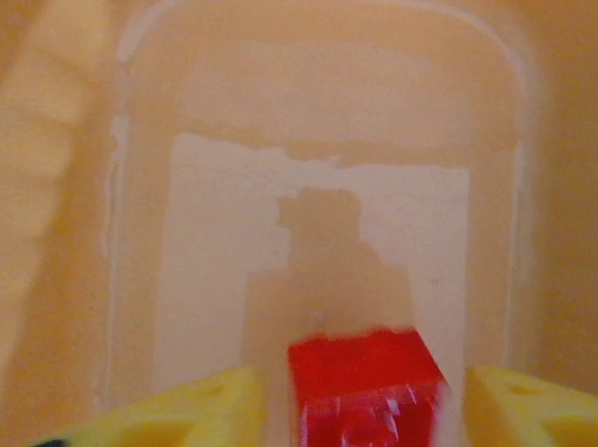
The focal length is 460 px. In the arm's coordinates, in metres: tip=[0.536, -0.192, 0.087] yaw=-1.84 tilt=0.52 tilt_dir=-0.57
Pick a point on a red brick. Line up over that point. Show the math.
Red brick: at (365, 397)
Where the gripper would land: (353, 368)
Offset right in the image ≈ 0.002 m
Offset up in the image ≈ -0.005 m
Image right, in the arm's axes = (cos(yaw), sin(yaw)) = (cos(-1.84), sin(-1.84)) = (-0.266, -0.964)
Image up, in the arm's axes = (-sin(yaw), cos(yaw)) = (0.964, -0.266)
Move = offset right × image right + offset up × image up = 0.002 × (-0.266, -0.964) + (-0.005) × (0.964, -0.266) = (-0.005, -0.001) m
New position = tip + move = (0.536, -0.192) + (-0.005, -0.001) = (0.531, -0.193) m
Length of the move = √((-0.005)² + (-0.001)²) = 0.005 m
Already lined up (within 0.02 m)? 0.005 < 0.02, so yes
